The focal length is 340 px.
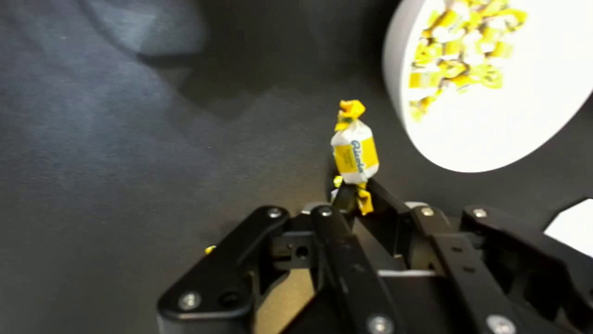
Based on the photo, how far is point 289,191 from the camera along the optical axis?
0.31m

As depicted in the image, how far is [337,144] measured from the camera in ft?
0.51

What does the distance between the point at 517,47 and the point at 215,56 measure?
0.790 ft

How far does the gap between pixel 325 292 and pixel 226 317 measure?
0.086 feet

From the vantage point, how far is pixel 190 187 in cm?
28.3

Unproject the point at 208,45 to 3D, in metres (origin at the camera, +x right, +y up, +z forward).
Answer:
(-0.063, 0.085, 0.235)

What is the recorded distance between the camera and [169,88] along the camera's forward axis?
0.24 metres

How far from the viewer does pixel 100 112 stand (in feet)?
0.77

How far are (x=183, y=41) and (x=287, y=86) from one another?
8.0 centimetres

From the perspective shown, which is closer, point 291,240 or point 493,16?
point 291,240

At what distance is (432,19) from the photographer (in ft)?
0.81

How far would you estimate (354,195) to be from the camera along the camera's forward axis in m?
0.15

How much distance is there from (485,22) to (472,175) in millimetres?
170

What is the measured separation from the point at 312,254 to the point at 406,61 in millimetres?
133

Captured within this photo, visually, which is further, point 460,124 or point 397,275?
point 460,124

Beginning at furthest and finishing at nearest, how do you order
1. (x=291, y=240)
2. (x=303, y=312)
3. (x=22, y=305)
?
(x=22, y=305) → (x=291, y=240) → (x=303, y=312)

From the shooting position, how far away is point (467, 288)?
0.08 m

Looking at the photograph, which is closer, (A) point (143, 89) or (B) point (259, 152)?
(A) point (143, 89)

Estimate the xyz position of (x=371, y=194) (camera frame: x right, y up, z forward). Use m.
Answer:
(0.032, -0.011, 0.149)

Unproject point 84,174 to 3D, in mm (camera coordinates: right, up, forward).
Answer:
(-160, -5, 253)

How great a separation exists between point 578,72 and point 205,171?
11.45 inches

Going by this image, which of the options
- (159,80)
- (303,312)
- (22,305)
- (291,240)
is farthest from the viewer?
(22,305)

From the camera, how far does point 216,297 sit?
0.09 metres
